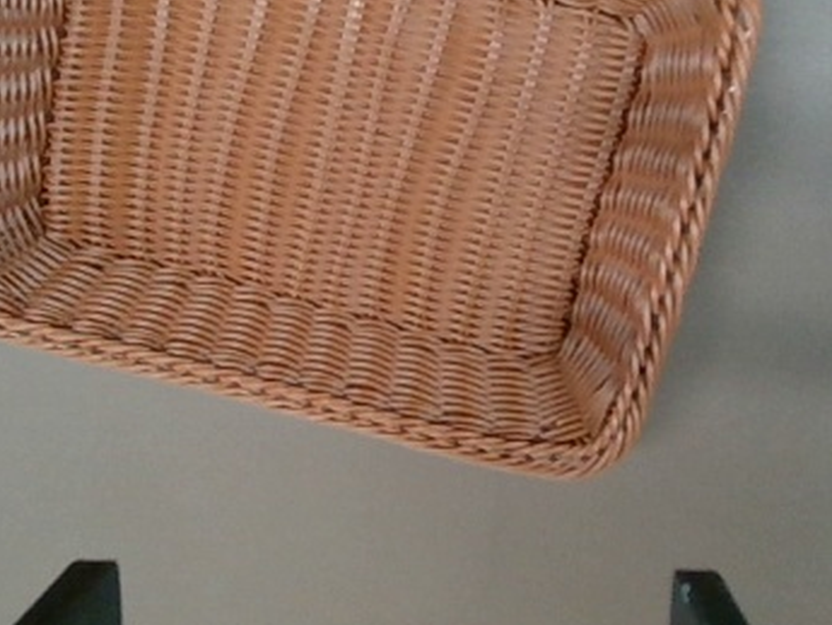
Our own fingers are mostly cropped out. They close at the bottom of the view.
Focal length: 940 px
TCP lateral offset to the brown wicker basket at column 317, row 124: left 5.8 centimetres
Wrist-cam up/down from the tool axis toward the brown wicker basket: up
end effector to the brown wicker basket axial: 30.0 centimetres
